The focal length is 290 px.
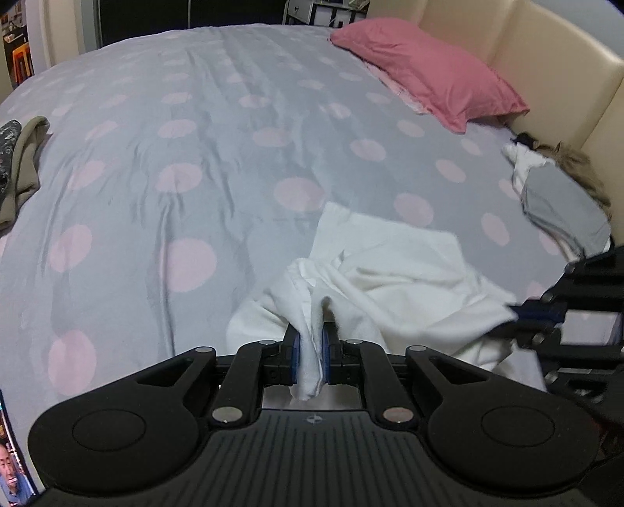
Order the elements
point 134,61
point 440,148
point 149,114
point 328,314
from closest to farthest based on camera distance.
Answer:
point 328,314 → point 149,114 → point 440,148 → point 134,61

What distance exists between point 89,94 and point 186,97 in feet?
1.15

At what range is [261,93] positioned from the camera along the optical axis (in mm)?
571

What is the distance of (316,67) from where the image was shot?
74.0 centimetres

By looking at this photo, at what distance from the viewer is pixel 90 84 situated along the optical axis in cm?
56.0

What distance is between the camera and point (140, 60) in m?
0.67

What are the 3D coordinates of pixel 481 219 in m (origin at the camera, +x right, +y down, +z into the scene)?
(0.309, -0.076, 0.454)

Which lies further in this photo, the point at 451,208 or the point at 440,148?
the point at 440,148

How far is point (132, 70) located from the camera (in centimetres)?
61.7

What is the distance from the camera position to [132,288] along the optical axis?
0.27 meters

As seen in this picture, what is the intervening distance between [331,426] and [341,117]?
0.61m

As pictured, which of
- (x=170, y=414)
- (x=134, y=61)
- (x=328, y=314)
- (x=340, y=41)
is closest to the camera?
(x=170, y=414)

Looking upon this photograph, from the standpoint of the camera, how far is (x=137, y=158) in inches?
15.42

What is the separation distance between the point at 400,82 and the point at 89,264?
35.90 inches

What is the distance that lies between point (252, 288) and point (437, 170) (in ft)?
1.40

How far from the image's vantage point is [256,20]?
1687 millimetres

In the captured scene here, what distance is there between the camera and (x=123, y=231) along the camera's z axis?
31.2cm

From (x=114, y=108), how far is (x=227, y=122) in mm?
310

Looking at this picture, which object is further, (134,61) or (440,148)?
(134,61)

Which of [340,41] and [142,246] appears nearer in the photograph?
[142,246]

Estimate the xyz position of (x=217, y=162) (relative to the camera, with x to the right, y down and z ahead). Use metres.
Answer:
(-0.142, -0.151, 0.411)

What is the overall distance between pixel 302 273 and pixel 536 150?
904 millimetres

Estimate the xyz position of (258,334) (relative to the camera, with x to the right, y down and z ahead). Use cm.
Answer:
(-2.8, 4.0, 15.5)
